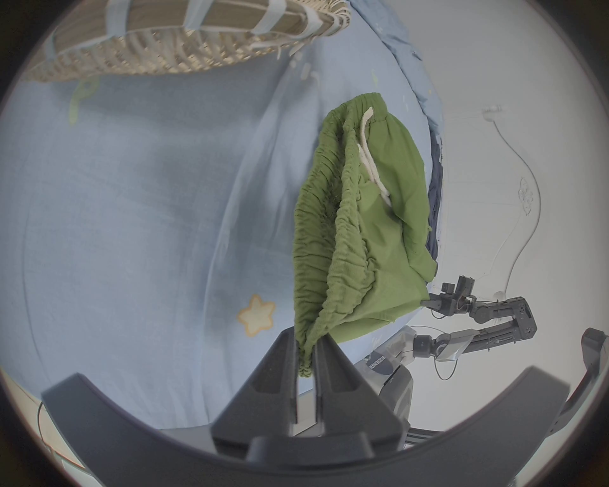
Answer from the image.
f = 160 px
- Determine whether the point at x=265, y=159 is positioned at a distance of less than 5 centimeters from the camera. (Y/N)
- N
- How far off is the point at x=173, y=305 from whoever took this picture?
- Roughly 8.6 centimeters from the viewpoint.
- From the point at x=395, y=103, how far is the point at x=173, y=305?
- My estimate is 52.2 centimeters.
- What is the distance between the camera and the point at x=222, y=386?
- 10.6 centimeters.
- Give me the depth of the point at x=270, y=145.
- It's about 11.9 centimeters away.
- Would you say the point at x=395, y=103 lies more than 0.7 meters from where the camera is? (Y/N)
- N
